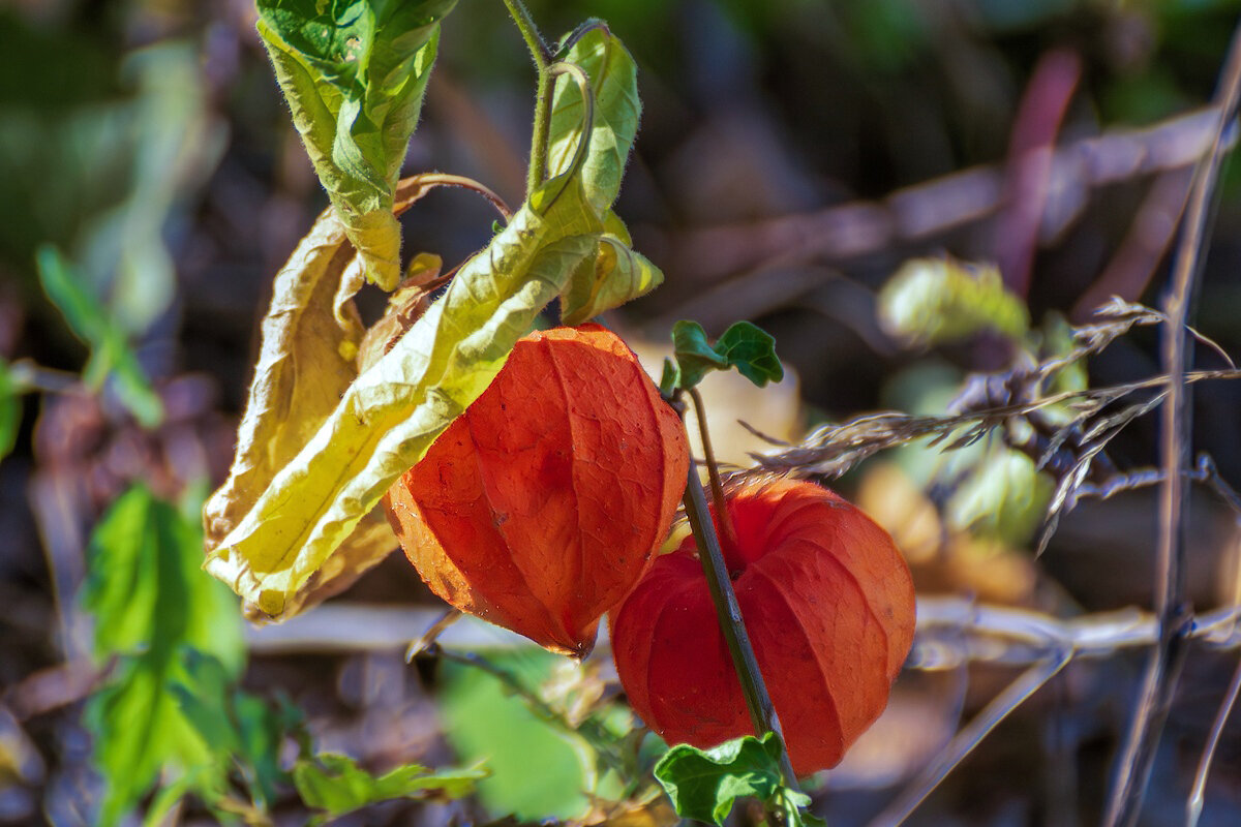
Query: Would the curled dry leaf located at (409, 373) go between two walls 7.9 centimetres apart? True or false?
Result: true
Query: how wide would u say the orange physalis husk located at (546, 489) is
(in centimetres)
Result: About 4.7 centimetres.
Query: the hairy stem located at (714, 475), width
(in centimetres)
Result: 0.2 centimetres or so.
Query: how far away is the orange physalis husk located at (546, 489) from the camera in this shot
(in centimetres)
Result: 26.6 centimetres from the camera.
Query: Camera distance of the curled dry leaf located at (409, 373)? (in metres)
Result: Around 0.257 metres.
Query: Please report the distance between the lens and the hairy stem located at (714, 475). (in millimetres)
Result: About 288 millimetres from the camera.
